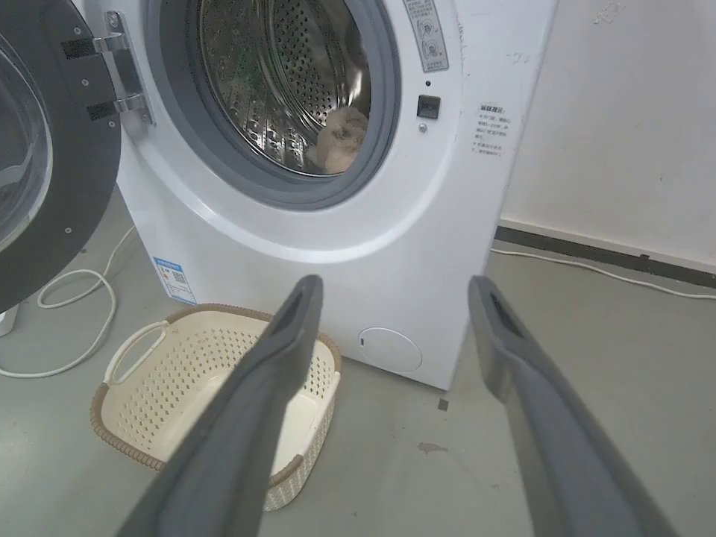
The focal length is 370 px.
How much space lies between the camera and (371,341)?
0.624 metres

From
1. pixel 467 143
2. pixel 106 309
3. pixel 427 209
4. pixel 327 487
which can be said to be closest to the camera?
pixel 467 143

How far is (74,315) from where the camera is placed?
826mm

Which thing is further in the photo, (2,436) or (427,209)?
(2,436)

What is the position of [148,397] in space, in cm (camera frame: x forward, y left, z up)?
(58.0, 32.1, -19.8)

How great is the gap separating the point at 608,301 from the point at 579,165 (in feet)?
1.099

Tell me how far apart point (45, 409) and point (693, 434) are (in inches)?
44.60

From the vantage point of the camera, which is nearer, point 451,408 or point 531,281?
point 451,408

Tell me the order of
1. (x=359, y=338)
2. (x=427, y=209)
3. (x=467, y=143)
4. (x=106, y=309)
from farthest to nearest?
(x=106, y=309) → (x=359, y=338) → (x=427, y=209) → (x=467, y=143)

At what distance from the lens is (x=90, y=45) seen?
458 millimetres

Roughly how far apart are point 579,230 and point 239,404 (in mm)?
1042

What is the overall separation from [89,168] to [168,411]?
0.389 meters

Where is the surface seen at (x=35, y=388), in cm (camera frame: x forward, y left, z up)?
(68.5, 58.7, -22.0)

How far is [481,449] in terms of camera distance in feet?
1.910

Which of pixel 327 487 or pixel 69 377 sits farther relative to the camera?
pixel 69 377

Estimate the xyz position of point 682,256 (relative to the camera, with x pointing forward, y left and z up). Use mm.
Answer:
(838, -811, 31)

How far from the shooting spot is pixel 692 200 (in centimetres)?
76.1

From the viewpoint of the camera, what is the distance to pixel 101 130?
0.499 m

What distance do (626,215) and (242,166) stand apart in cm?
87.9

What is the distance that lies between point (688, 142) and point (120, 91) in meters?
1.046

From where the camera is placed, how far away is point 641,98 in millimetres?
697

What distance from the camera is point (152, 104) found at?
52.9 centimetres

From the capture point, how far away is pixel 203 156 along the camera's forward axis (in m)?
0.552
